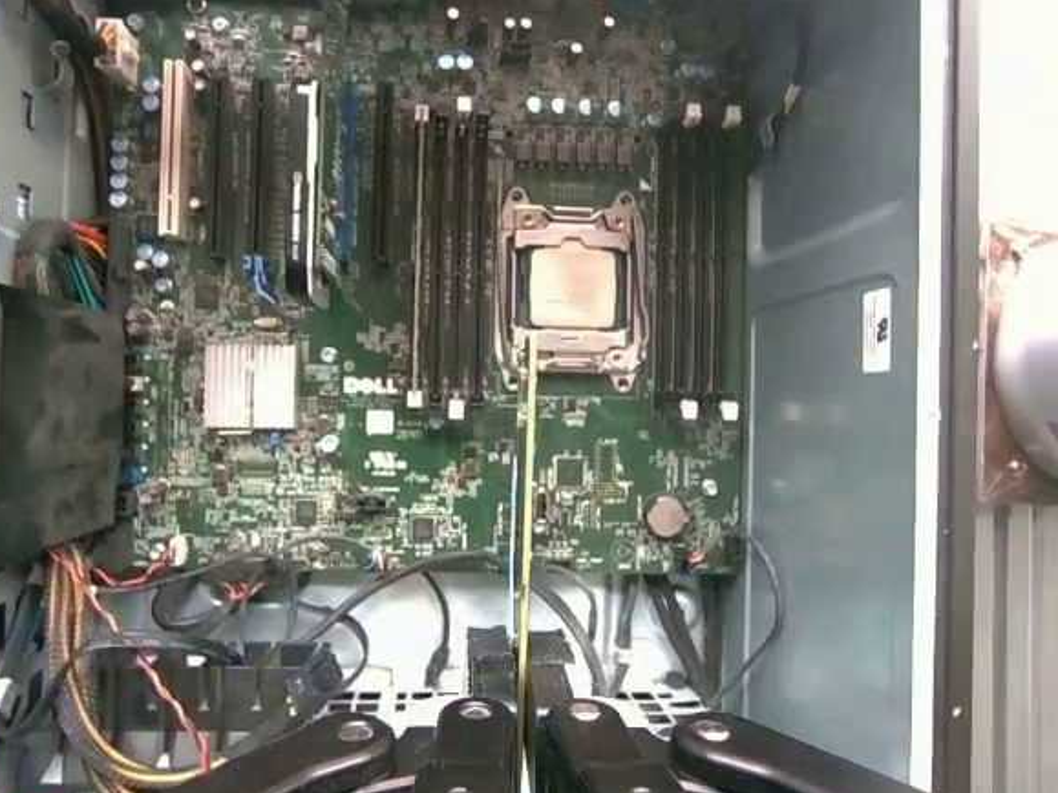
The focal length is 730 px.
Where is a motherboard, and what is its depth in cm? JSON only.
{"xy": [373, 201], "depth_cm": 36.2}
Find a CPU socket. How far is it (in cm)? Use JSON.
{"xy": [569, 274], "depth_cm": 36.3}
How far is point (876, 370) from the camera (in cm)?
26.5
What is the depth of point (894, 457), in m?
0.25
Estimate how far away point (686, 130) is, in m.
0.37
